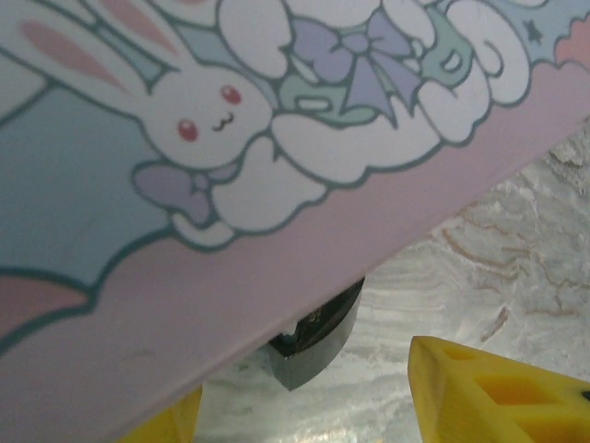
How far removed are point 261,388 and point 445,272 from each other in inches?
3.53

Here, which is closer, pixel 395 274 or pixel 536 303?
pixel 395 274

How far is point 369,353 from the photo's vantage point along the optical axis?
128 millimetres

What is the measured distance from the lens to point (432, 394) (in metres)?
0.077

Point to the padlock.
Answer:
(313, 337)

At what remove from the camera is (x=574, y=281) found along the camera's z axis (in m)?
0.195

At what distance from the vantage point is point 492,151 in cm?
5.8

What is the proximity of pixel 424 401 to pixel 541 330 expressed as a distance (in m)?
0.129

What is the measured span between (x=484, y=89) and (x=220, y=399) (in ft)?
0.328

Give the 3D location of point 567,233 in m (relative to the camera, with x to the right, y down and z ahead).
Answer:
(0.150, 0.007, 0.200)

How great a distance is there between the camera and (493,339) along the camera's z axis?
0.159 meters

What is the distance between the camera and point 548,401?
0.061 meters

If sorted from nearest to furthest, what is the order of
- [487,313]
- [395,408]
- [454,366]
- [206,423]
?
[454,366] < [206,423] < [395,408] < [487,313]

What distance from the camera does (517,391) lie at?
69 mm

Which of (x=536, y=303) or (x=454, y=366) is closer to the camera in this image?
(x=454, y=366)

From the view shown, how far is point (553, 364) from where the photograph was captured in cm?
17.4

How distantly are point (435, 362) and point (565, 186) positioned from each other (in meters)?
0.189

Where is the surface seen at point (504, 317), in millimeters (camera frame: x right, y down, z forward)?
(94, 43, 164)
